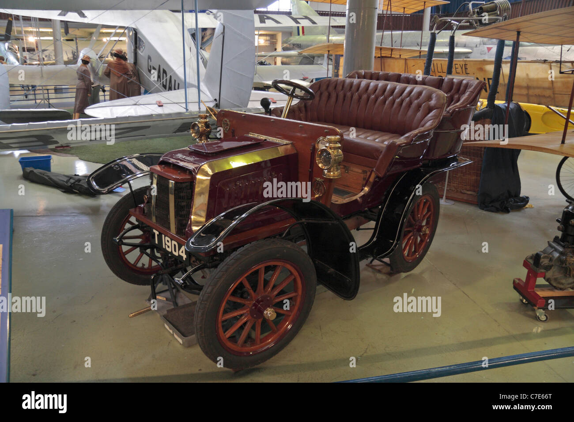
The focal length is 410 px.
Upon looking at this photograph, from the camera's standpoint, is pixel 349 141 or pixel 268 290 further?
pixel 349 141

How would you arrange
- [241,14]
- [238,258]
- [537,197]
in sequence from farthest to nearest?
[241,14], [537,197], [238,258]

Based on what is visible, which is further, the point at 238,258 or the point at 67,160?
the point at 67,160

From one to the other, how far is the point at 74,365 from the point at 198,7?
18.0 feet

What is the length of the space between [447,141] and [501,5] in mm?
3311

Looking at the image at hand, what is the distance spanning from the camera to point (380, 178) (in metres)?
3.16

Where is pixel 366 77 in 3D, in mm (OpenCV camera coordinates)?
(949, -1585, 4832)

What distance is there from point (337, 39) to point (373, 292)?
1679cm

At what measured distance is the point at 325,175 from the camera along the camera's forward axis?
8.29 ft

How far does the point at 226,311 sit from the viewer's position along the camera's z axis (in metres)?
2.63

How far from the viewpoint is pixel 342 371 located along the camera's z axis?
7.89 ft

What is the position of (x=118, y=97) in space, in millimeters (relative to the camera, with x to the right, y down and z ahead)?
(-3853, -2594, 9258)

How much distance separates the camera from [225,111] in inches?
130

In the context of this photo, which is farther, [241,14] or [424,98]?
[241,14]

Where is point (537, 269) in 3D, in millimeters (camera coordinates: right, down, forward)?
(1812, 420, 2936)

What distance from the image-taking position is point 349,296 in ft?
8.56

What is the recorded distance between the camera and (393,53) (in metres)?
11.2

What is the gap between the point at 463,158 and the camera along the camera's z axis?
4031 mm

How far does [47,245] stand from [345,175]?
2.97 metres

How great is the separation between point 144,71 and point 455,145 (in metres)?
8.80

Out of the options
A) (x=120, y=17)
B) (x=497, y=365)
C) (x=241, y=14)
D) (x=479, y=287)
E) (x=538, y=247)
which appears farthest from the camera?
(x=120, y=17)

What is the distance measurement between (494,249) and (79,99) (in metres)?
8.94

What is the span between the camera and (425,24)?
52.8 ft
